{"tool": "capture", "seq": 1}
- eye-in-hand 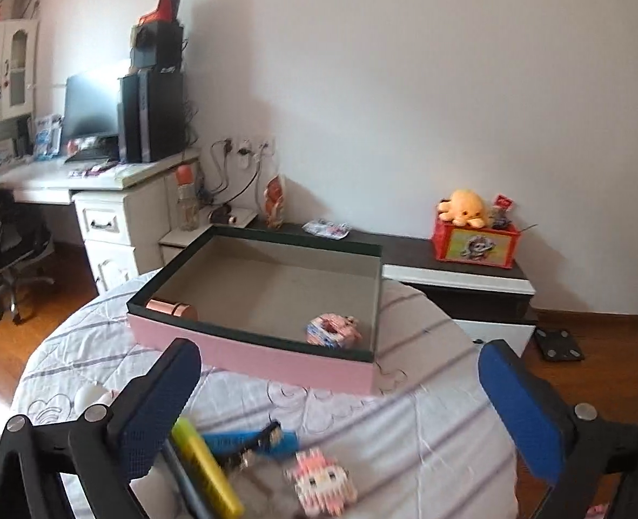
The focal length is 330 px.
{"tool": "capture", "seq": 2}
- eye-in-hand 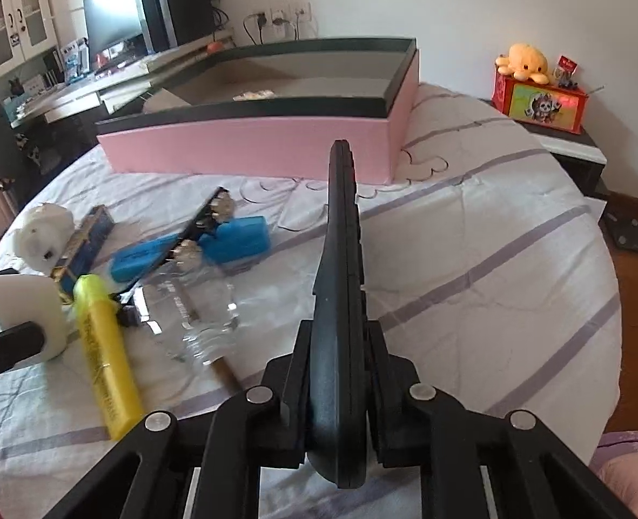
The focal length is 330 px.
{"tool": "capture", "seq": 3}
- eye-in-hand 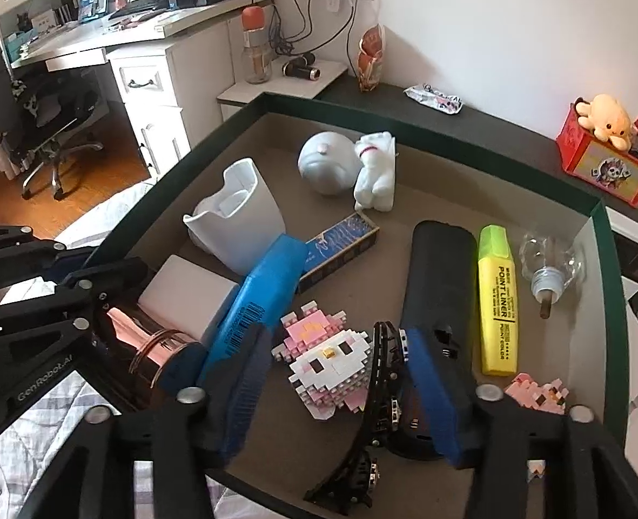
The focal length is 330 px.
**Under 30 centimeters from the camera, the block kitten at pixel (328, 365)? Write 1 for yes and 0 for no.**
1

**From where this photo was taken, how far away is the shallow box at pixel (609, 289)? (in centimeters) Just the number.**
14.5

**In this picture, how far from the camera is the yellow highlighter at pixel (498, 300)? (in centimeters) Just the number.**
17.7

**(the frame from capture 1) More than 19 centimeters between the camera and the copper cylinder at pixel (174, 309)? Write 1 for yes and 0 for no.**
1

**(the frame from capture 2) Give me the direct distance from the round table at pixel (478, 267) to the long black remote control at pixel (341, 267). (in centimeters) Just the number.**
8.8

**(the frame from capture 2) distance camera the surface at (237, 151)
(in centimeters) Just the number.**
22.9

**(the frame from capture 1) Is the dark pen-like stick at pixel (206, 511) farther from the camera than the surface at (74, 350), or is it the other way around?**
surface at (74, 350)

